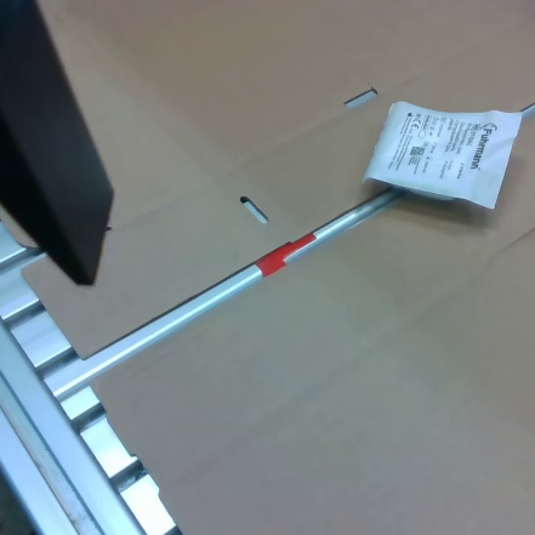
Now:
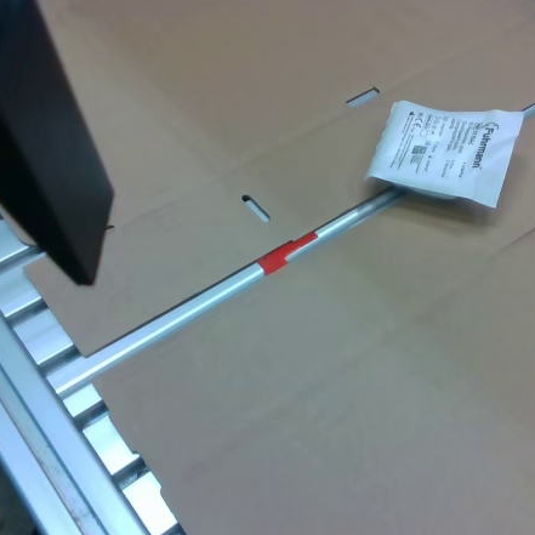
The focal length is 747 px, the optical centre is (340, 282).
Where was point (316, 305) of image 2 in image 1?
[314, 306]
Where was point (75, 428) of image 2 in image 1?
[73, 431]
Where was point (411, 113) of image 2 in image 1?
[410, 114]
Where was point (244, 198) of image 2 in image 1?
[242, 199]
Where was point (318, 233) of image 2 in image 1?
[316, 234]
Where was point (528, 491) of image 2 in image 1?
[527, 493]
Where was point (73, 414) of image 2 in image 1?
[71, 416]
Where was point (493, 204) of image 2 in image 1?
[491, 205]
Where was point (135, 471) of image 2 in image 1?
[133, 474]
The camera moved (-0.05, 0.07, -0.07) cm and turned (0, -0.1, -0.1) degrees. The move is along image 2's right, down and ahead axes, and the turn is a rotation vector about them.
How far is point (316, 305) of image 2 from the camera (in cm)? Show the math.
In image 1: (314, 306)
Lens distortion: small
With the camera's turn undone = (314, 306) rotated by (0, 0.1, 0.1) degrees = (315, 306)
Disparity in x = 315 − 316 = -1 px, too small to triangulate
Depth ≈ 42.7 cm
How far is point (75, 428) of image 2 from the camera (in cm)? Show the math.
In image 1: (73, 431)
Lens distortion: small
With the camera's turn undone = (73, 431) rotated by (0, 0.1, 0.1) degrees = (74, 430)
Disparity in y = 430 − 428 = 2 px, too small to triangulate
Depth ≈ 37.7 cm
